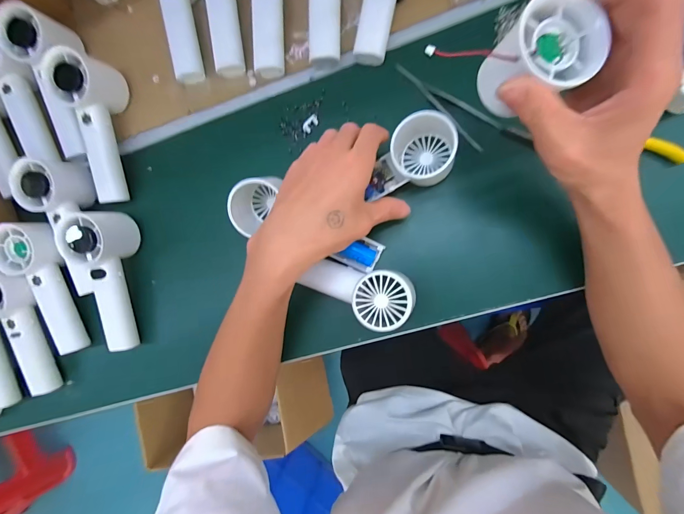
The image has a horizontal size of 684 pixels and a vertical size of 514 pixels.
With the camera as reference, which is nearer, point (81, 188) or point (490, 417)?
point (81, 188)

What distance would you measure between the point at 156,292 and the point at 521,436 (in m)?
0.520

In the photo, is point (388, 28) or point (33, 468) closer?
point (388, 28)

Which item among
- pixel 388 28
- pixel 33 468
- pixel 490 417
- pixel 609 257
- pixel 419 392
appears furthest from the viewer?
pixel 33 468

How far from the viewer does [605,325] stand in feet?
0.911

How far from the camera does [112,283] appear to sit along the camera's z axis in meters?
0.349

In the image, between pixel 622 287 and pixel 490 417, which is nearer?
pixel 622 287

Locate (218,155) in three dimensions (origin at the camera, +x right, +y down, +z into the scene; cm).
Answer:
(-16.8, -13.8, 41.9)

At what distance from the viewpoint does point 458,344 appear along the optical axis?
0.780m

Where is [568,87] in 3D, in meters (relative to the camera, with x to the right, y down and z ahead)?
(0.136, -0.102, 0.186)

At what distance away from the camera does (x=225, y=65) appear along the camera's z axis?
347 millimetres

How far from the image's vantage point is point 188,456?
261mm

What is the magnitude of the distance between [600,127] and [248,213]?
1.008 feet

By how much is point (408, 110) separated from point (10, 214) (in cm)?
52.0

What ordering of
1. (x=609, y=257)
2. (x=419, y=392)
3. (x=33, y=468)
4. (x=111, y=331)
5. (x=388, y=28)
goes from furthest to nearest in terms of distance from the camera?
(x=33, y=468) → (x=419, y=392) → (x=111, y=331) → (x=388, y=28) → (x=609, y=257)

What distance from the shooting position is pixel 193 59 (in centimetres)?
35.2

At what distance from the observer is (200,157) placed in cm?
40.5

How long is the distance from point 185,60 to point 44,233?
0.253m

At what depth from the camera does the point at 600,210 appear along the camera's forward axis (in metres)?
0.233

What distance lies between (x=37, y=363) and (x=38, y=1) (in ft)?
1.406

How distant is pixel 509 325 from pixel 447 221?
723mm

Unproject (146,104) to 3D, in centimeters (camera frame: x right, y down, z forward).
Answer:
(-24.0, -18.7, 37.8)

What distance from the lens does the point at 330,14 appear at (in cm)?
31.8
